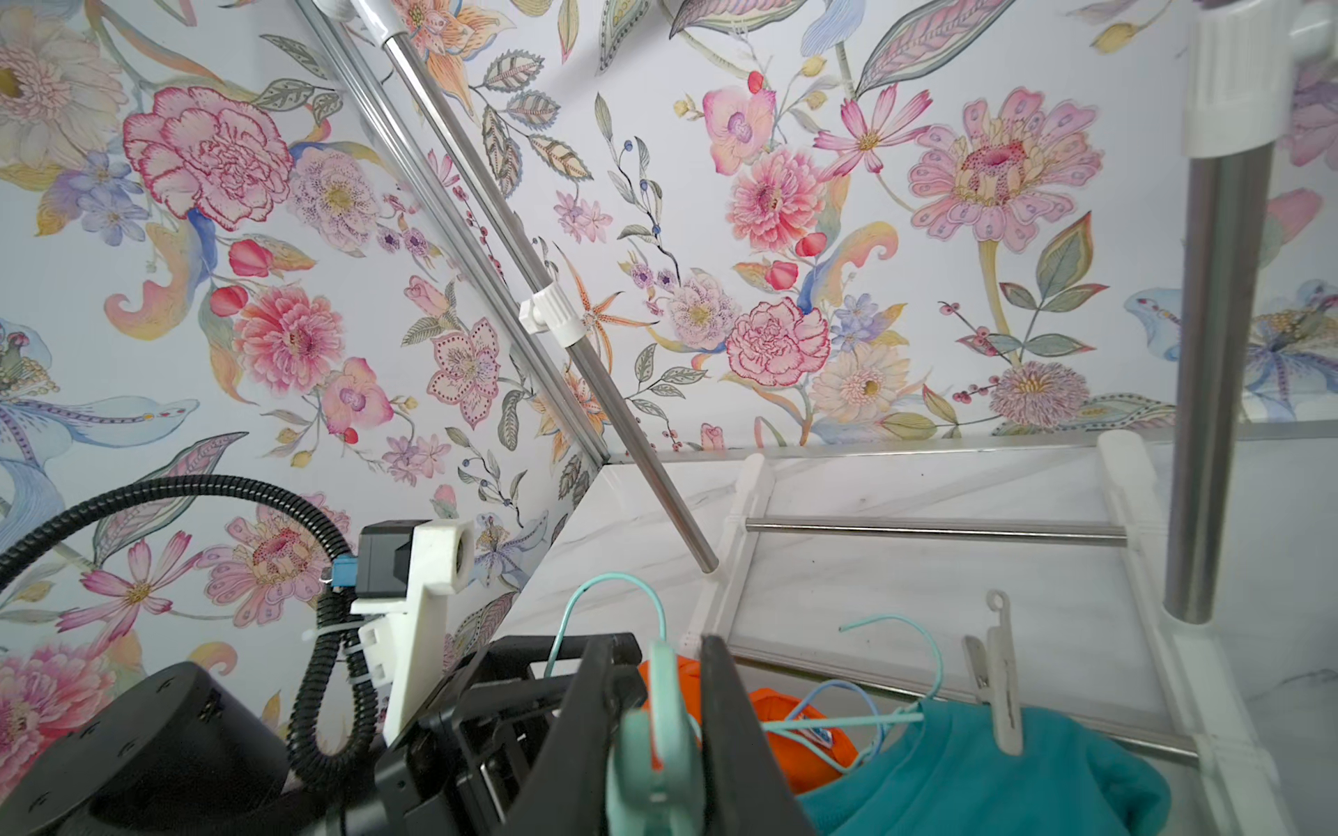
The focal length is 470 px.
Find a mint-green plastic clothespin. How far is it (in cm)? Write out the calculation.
Position in the image: (652, 799)
Endpoints: (614, 738), (695, 738)
Apparent size = 695 - 614 = 81 px
Real size: about 1.3 cm
Distance = focal length * real size / apparent size = 470 * 1.3 / 81 = 7.5 cm
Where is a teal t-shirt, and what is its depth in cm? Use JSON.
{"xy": [941, 785], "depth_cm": 28.4}
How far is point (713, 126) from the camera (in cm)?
53.9
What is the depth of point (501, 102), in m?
0.644
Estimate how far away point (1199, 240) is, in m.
0.213
